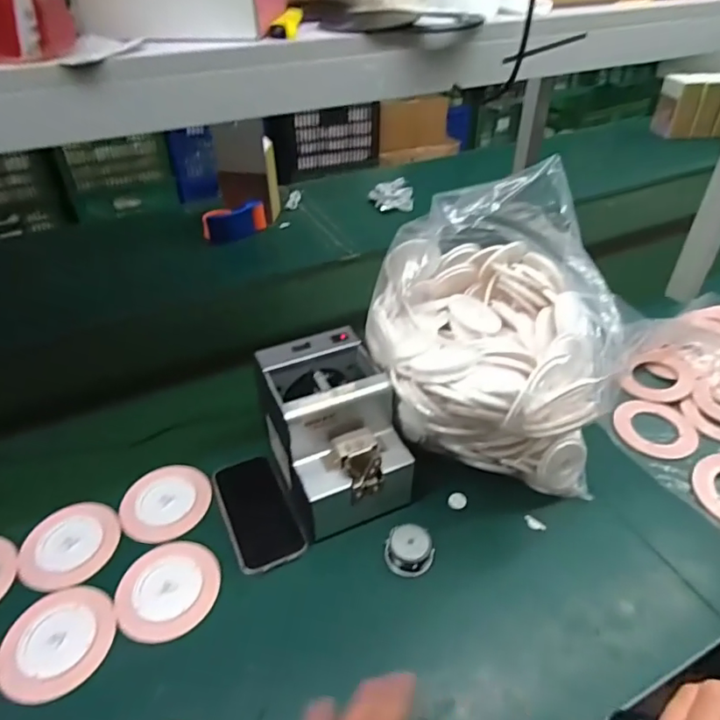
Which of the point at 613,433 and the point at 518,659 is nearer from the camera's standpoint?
the point at 518,659

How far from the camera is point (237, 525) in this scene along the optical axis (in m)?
0.585

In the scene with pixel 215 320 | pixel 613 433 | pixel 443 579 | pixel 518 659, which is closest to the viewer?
pixel 518 659

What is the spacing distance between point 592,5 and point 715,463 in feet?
1.847

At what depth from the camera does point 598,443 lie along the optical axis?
0.667m

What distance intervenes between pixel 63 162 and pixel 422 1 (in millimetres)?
2119

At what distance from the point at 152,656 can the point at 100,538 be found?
0.151 meters

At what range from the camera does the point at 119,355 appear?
1020 millimetres

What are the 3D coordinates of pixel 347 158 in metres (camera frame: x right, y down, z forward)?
(-0.060, -0.945, 2.455)

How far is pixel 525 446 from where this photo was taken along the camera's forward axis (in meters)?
0.575

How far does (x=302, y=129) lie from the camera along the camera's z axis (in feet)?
7.413

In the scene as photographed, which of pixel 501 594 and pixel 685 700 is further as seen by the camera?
pixel 501 594

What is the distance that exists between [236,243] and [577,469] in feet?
2.833

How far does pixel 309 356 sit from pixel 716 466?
20.19 inches

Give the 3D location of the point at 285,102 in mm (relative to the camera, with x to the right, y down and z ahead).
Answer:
(-72, -252, 510)

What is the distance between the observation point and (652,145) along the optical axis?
2286 millimetres

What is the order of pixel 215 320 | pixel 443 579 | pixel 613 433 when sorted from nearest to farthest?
pixel 443 579, pixel 613 433, pixel 215 320

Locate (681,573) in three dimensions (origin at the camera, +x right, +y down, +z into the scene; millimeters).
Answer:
(344, 228, 559)

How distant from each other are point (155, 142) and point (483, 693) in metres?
2.364

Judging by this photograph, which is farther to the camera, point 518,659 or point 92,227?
point 92,227

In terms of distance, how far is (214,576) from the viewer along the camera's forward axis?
0.546 metres

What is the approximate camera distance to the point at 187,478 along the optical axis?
642mm

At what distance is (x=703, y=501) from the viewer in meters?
0.610
